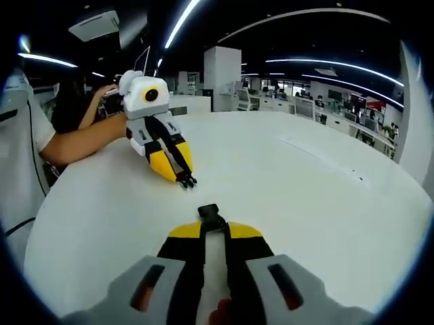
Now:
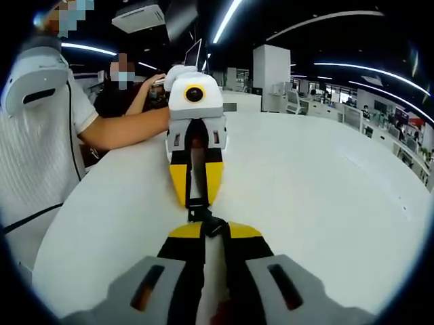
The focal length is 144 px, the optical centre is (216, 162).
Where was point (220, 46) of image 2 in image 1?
[171, 50]
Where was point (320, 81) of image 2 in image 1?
[272, 77]
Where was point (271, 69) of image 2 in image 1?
[222, 70]
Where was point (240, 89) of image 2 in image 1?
[191, 92]
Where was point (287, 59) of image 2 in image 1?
[238, 59]
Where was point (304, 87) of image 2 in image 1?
[255, 84]
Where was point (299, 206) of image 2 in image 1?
[237, 186]
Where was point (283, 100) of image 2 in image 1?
[234, 99]
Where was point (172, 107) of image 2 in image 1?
moved
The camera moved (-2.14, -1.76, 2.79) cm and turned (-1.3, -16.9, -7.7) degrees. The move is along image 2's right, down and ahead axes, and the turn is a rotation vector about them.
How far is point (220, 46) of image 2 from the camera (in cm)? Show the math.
In image 1: (171, 50)
Lens distortion: too large to triangulate
Depth ≈ 407.2 cm
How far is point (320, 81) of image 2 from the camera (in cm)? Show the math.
In image 1: (272, 77)
Lens distortion: too large to triangulate
Depth ≈ 359.5 cm
